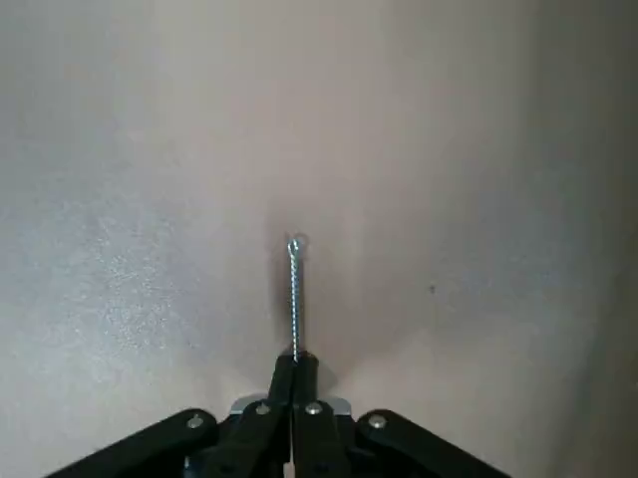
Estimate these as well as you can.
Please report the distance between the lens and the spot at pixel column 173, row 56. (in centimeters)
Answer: 12.9 centimeters.
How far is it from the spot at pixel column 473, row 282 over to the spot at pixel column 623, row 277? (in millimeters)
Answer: 58 millimeters.
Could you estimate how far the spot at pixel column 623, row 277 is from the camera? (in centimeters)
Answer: 14.6 centimeters.
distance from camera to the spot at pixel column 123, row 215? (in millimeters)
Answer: 141 millimeters.
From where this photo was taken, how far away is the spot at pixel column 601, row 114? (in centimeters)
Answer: 13.3 centimeters.
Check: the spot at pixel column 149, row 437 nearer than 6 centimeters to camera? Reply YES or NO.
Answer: NO.
